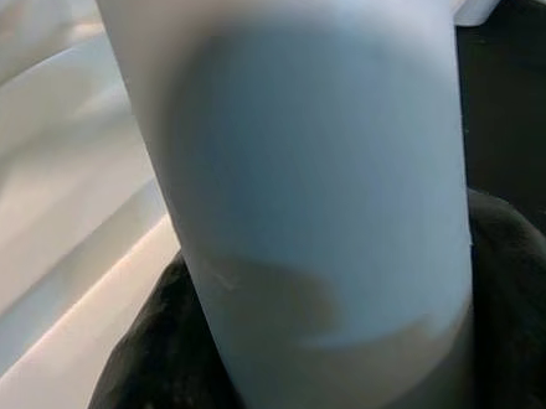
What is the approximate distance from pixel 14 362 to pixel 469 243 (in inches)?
5.42

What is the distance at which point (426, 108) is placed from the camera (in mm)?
53

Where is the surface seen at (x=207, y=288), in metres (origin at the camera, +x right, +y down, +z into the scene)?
(-0.008, 0.010, 0.061)

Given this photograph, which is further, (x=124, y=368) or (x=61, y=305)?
(x=61, y=305)

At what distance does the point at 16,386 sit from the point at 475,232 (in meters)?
0.135

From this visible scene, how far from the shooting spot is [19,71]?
22.0cm

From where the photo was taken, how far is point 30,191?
0.189 meters

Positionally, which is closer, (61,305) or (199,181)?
(199,181)

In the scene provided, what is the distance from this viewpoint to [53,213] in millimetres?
187

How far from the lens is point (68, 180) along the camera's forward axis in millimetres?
198

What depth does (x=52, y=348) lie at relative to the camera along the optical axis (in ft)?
0.511

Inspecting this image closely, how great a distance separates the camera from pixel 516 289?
5.9 cm

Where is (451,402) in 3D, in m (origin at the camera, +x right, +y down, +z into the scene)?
(0.023, 0.025, 0.065)

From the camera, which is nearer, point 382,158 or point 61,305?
point 382,158

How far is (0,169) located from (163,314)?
0.502 ft

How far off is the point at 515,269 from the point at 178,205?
0.041 metres

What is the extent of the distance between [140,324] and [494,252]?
0.152 feet

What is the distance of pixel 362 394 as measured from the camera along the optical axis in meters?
0.060

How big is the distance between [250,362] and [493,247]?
0.111ft

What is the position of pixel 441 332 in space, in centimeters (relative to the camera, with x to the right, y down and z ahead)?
(2.0, 1.5, 6.1)

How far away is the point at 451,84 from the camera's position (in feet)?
0.183
